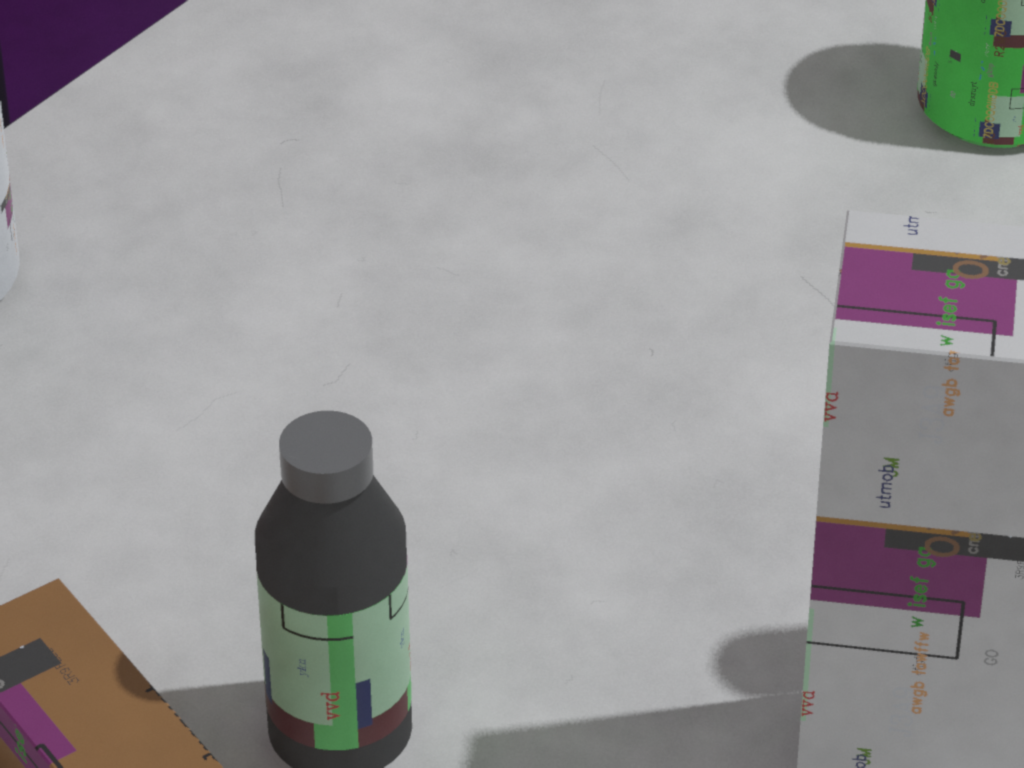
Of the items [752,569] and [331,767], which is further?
[752,569]

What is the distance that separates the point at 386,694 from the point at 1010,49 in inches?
16.32

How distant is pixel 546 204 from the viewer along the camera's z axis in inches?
56.28

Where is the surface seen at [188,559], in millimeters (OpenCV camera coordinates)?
(-117, 64, 1277)

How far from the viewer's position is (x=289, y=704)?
1179mm

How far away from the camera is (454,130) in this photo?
1.466 m

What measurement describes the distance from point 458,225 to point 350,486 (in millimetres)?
314

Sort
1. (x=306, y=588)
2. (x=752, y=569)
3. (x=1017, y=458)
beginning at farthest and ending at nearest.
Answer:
(x=752, y=569) > (x=306, y=588) > (x=1017, y=458)

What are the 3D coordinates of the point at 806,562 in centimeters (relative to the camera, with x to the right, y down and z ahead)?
(10.7, 6.5, 127.5)

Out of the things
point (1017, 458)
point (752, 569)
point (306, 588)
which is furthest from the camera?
point (752, 569)

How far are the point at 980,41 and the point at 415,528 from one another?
321 mm

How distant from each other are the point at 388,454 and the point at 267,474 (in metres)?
0.046

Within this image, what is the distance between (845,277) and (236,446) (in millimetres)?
337

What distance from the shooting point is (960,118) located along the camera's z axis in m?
1.446

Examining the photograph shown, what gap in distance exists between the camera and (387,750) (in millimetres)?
1197

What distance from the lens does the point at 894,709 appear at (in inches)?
44.69

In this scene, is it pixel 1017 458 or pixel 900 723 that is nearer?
pixel 1017 458

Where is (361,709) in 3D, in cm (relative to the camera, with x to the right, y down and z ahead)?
(-5.0, 10.9, 117.6)

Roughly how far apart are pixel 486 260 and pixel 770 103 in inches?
6.18

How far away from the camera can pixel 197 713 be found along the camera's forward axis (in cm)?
122.0

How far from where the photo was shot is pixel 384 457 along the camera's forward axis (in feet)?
4.321

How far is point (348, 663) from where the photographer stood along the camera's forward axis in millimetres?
1160
